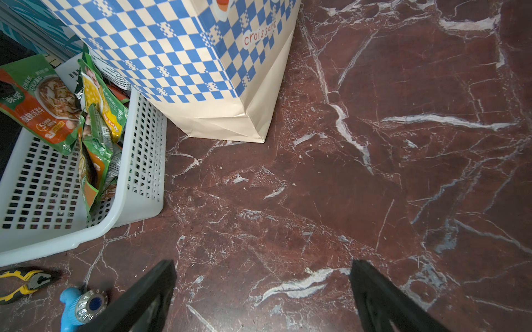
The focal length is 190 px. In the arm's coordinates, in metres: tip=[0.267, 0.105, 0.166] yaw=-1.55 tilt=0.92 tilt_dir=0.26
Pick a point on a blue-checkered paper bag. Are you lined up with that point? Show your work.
Blue-checkered paper bag: pixel (200, 53)
Where the gripper would land if it went straight down: (299, 260)
Error right in the image ~ -0.058 m
Error up in the image ~ 0.161 m
Image right, in the arm's axes = (cos(yaw), sin(yaw)) = (cos(-1.55), sin(-1.55)) = (0.021, -1.000)
Image up, in the arm's axes = (-sin(yaw), cos(yaw)) = (1.000, 0.021)
Move = error right * image right + error up * image up = -0.058 * (0.021, -1.000) + 0.161 * (1.000, 0.021) = (0.160, 0.061) m
Goal = tip + move = (0.267, 0.105) + (0.160, 0.061) = (0.427, 0.166) m
Length of the move = sqrt(0.160**2 + 0.061**2) = 0.171 m
Lined up (within 0.02 m)? 0.171 >= 0.02, so no
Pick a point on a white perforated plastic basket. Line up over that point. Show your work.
White perforated plastic basket: pixel (45, 226)
Where the gripper would land if it went straight down: (299, 260)
Error right in the image ~ -0.430 m
Error up in the image ~ 0.044 m
Image right, in the arm's axes = (cos(yaw), sin(yaw)) = (cos(-1.55), sin(-1.55)) = (0.021, -1.000)
Image up, in the arm's axes = (-sin(yaw), cos(yaw)) = (1.000, 0.021)
Move = error right * image right + error up * image up = -0.430 * (0.021, -1.000) + 0.044 * (1.000, 0.021) = (0.035, 0.431) m
Goal = tip + move = (0.267, 0.105) + (0.035, 0.431) = (0.302, 0.536) m
Length of the move = sqrt(0.035**2 + 0.431**2) = 0.432 m
Already lined up (within 0.02 m)? 0.432 >= 0.02, so no
